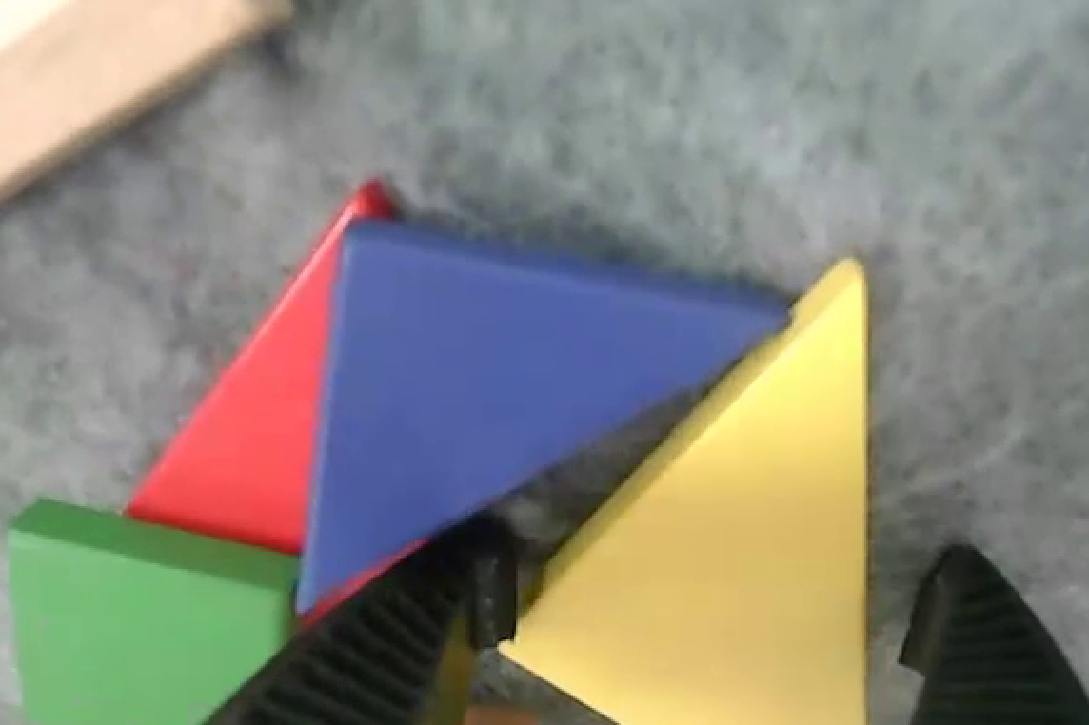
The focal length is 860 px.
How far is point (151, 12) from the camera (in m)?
0.079
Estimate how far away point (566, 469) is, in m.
0.112
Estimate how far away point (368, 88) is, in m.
0.090
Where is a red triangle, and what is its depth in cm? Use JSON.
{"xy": [231, 478], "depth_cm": 10.7}
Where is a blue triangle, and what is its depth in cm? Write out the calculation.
Pixel: (486, 356)
Opposite edges: (412, 227), (548, 465)
Span in pixels = sqrt((548 - 412)^2 + (465 - 227)^2) = 274 px
Actual span ≈ 3.1 cm
Depth = focal length * actual span / span in pixels = 860 * 3.1 / 274 = 9.7 cm
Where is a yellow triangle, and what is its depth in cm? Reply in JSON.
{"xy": [697, 613], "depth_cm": 11.1}
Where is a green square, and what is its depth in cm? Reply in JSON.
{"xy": [143, 621], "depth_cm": 10.8}
